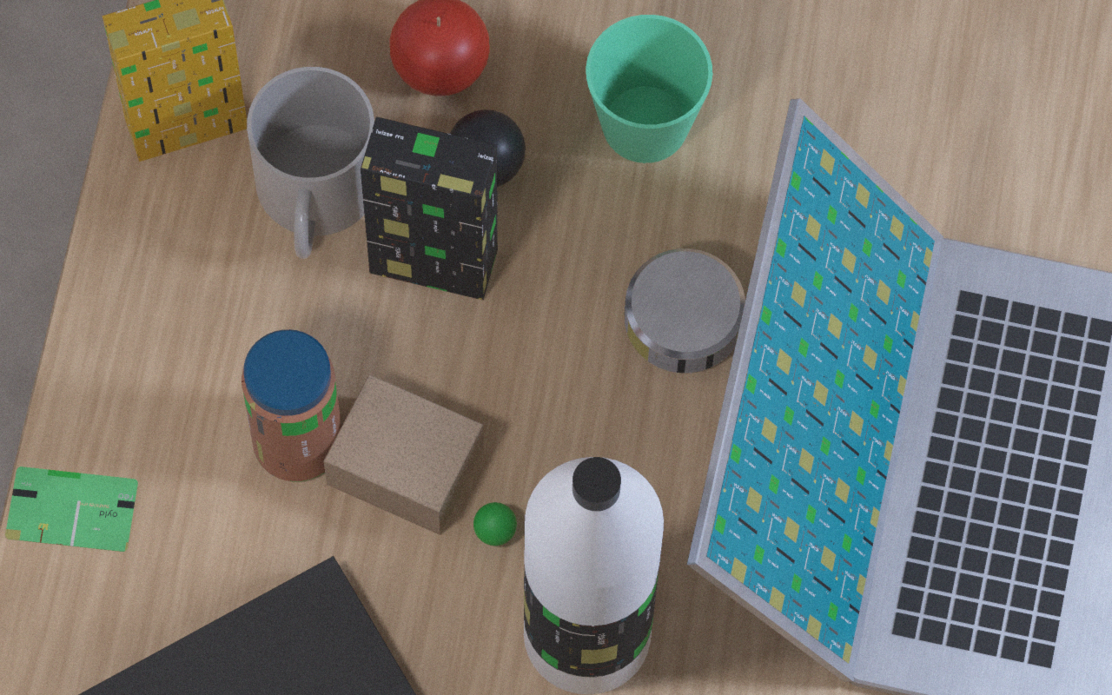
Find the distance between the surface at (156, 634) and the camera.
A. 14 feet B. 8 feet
B

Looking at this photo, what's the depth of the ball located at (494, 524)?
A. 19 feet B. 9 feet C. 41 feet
B

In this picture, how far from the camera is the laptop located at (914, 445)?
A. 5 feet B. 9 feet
B

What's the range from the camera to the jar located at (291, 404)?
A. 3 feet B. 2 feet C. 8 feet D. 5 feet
C

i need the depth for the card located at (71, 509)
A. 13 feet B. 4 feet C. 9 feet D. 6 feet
C

